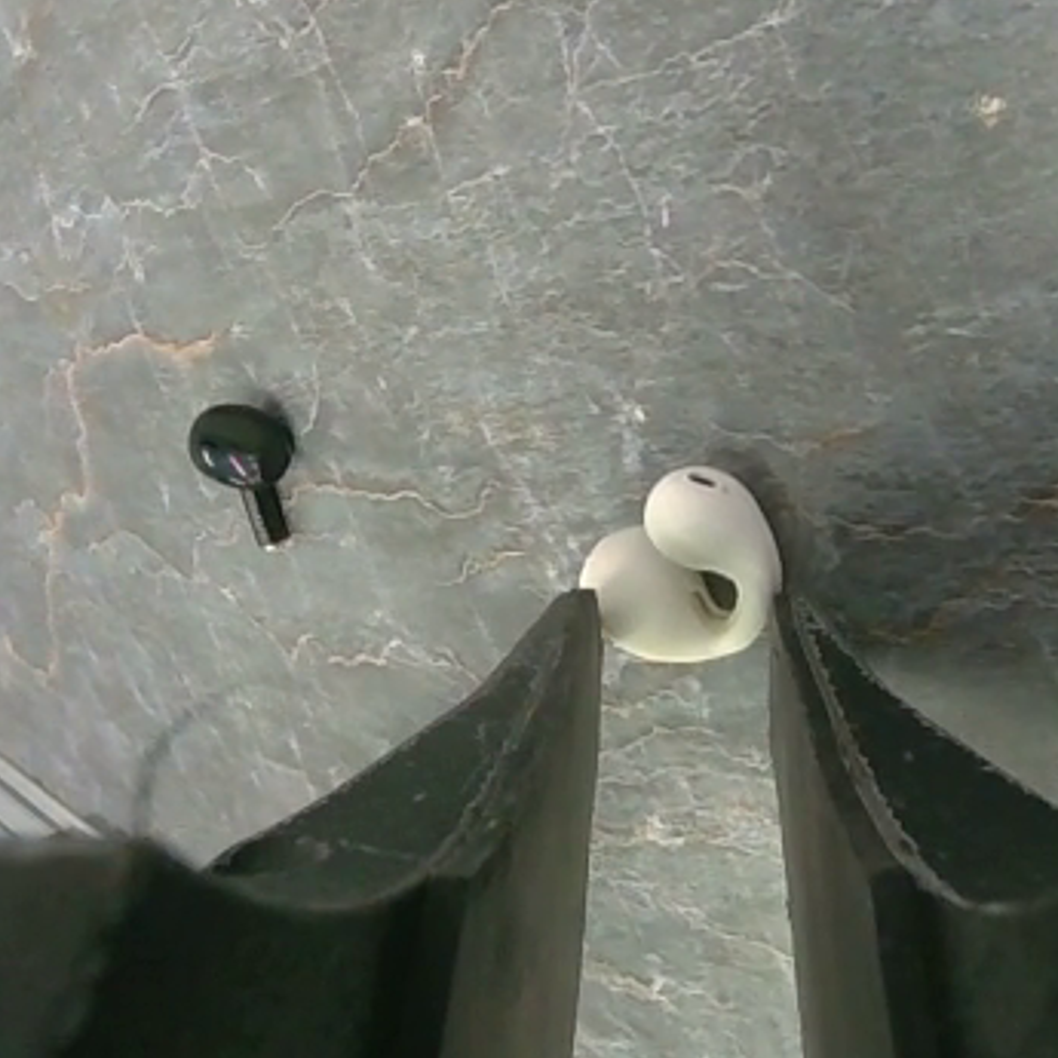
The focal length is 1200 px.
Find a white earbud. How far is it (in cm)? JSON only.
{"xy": [703, 525], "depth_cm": 14.6}
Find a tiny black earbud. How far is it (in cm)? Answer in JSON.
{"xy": [240, 443], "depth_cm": 21.7}
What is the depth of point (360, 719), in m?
0.242
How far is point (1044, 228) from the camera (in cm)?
11.3
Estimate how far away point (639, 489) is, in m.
0.163
